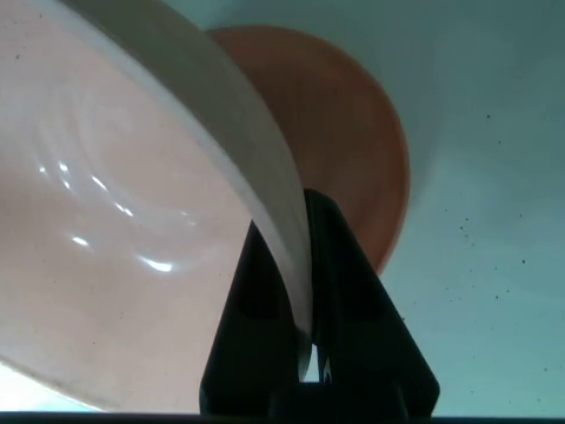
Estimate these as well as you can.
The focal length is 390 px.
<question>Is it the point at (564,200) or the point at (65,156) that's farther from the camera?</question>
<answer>point at (564,200)</answer>
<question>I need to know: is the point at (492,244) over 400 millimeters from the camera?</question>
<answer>no</answer>
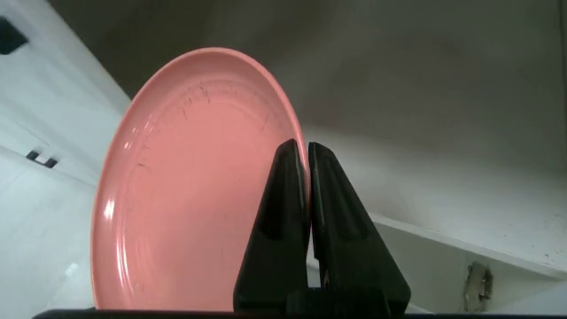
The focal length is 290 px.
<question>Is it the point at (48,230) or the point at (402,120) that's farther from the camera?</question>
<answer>point at (48,230)</answer>
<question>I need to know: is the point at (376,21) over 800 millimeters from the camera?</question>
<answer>no</answer>
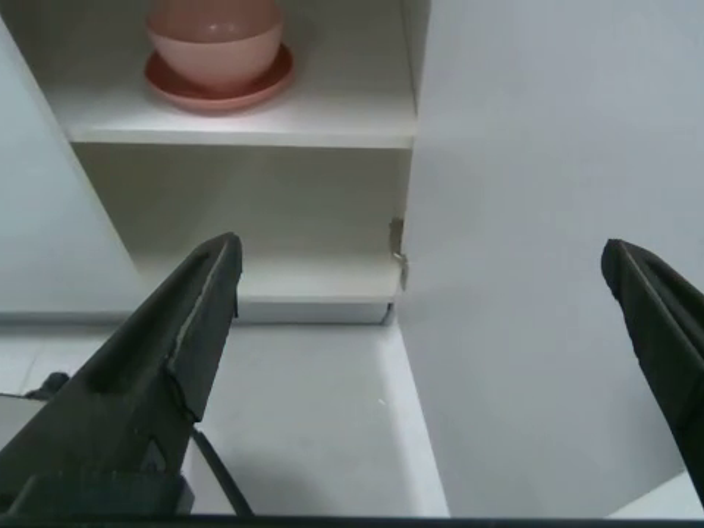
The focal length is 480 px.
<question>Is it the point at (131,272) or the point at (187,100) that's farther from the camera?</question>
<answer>point at (131,272)</answer>
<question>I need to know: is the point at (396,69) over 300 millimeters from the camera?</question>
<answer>yes</answer>
